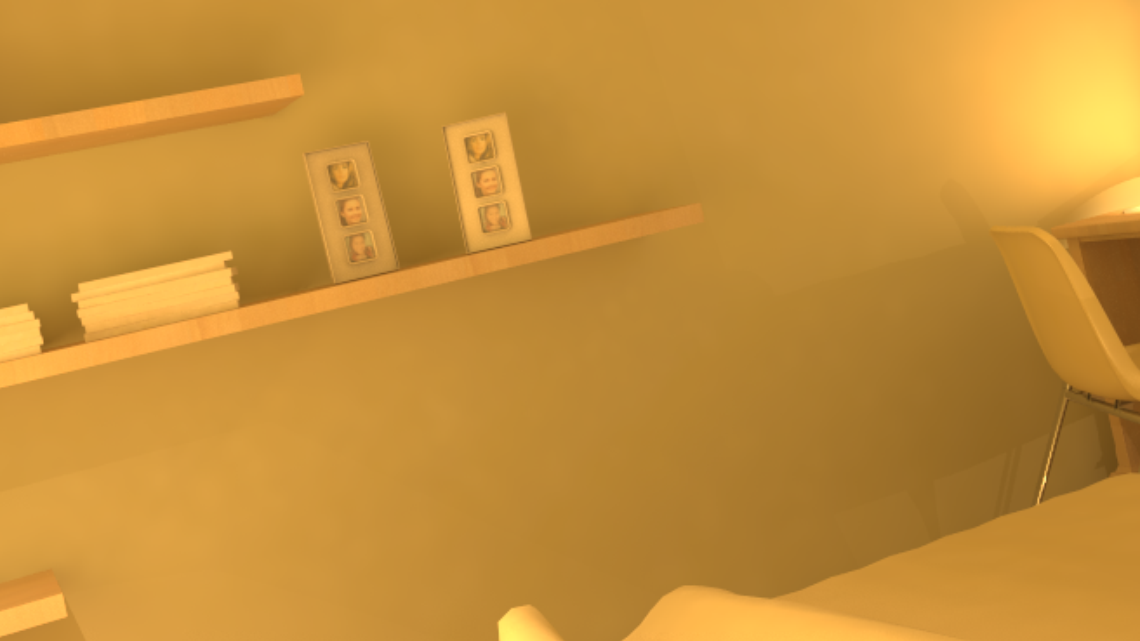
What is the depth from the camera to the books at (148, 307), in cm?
285.2
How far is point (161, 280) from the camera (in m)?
2.86
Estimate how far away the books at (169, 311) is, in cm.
285.9
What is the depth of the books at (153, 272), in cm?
286.2
